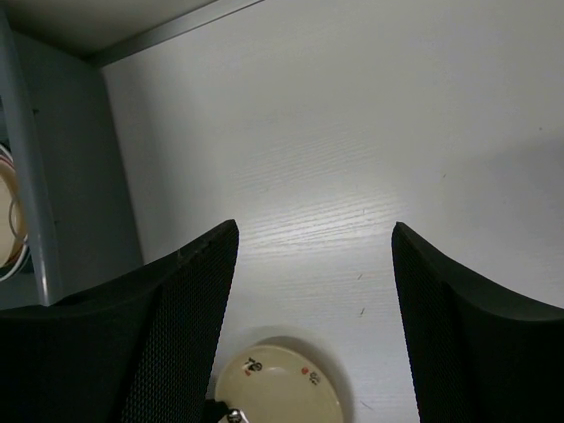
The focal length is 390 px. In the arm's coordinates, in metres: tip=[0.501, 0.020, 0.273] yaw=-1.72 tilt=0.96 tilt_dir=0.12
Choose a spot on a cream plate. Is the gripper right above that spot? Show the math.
Cream plate: at (272, 383)
Spot straight below the gripper: (415, 209)
Gap right in the image: about -0.159 m
Gap up in the image: about -0.198 m
Image right, in the arm's axes = (cos(yaw), sin(yaw)) = (cos(-1.72), sin(-1.72)) = (-0.149, -0.989)
Image up, in the arm's axes = (-sin(yaw), cos(yaw)) = (0.989, -0.149)
Move = gap right * image right + gap up * image up = -0.159 * (-0.149, -0.989) + (-0.198) * (0.989, -0.149) = (-0.172, 0.187) m
New position = tip + move = (0.501, 0.020) + (-0.172, 0.187) = (0.329, 0.207) m
Distance to move = sqrt((-0.172)^2 + 0.187^2) = 0.254 m
Lined up (within 0.02 m)? 0.254 >= 0.02, so no
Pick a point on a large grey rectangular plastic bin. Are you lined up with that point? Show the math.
Large grey rectangular plastic bin: at (56, 123)
Spot straight below the gripper: (415, 209)
Gap right in the image: about -0.360 m
Gap up in the image: about 0.089 m
Image right, in the arm's axes = (cos(yaw), sin(yaw)) = (cos(-1.72), sin(-1.72)) = (-0.149, -0.989)
Image up, in the arm's axes = (-sin(yaw), cos(yaw)) = (0.989, -0.149)
Move = gap right * image right + gap up * image up = -0.360 * (-0.149, -0.989) + 0.089 * (0.989, -0.149) = (0.142, 0.343) m
New position = tip + move = (0.501, 0.020) + (0.142, 0.343) = (0.643, 0.363) m
Distance to move = sqrt(0.142^2 + 0.343^2) = 0.371 m
Lined up (within 0.02 m)? 0.371 >= 0.02, so no
